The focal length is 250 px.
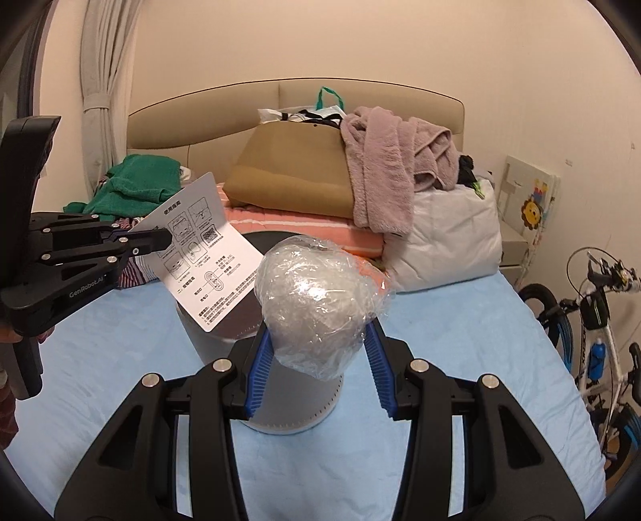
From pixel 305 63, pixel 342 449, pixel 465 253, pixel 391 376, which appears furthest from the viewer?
pixel 305 63

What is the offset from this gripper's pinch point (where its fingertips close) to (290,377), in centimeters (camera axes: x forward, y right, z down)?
(12.5, -3.4, 9.8)

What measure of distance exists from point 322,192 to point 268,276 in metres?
0.53

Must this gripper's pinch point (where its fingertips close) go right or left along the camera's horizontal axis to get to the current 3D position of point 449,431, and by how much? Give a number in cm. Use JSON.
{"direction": "right", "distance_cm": 3.1}

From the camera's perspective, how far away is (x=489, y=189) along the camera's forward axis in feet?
2.16

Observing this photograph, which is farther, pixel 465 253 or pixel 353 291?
pixel 465 253

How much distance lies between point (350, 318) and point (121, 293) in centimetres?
89.8

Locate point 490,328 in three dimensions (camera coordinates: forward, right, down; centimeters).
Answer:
(54.8, 47.4, 19.8)

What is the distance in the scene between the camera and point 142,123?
0.86 m

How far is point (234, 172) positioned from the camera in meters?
0.65

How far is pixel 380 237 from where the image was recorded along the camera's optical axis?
665 millimetres

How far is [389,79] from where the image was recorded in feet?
2.90

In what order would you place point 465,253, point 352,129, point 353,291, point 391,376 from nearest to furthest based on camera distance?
1. point 391,376
2. point 353,291
3. point 465,253
4. point 352,129

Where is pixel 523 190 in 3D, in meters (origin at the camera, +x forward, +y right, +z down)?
(1.015, 1.170, -0.388)

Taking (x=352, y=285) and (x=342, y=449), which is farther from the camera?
(x=342, y=449)

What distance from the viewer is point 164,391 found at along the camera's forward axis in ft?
0.19

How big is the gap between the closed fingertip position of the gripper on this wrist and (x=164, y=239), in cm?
14.2

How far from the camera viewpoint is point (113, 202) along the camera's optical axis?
612mm

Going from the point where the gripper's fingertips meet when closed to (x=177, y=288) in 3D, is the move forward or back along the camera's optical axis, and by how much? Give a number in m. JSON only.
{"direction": "forward", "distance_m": 0.062}

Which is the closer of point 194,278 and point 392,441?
point 194,278

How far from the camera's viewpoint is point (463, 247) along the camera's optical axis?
25.00 inches

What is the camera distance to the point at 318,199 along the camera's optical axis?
24.47 inches

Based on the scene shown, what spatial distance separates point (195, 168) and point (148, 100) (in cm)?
51.9

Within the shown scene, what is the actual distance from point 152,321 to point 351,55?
127.1 centimetres

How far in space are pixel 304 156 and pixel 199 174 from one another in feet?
2.00

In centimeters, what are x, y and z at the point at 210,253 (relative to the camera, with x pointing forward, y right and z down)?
(21.3, -10.1, -0.4)

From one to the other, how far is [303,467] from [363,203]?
0.58m
